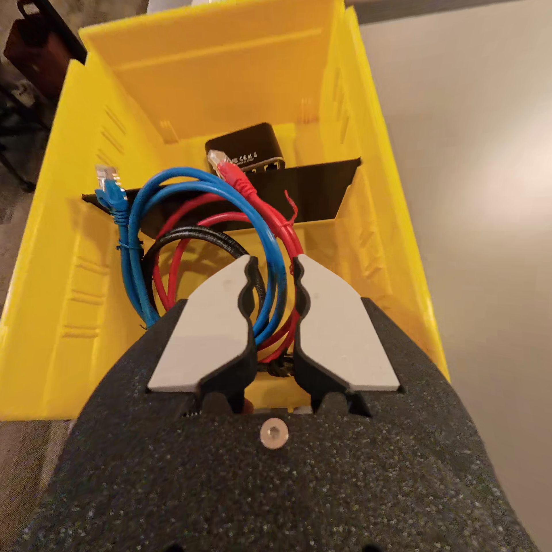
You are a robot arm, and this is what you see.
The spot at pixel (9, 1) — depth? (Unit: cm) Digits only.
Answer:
209.1
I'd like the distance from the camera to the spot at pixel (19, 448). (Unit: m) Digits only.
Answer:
1.005
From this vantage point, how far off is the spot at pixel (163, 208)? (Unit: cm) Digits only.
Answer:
18.0
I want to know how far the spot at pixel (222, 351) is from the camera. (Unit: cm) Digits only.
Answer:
7.2
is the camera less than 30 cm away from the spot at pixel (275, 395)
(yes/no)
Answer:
Yes
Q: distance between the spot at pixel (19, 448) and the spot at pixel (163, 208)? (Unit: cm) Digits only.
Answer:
154.1
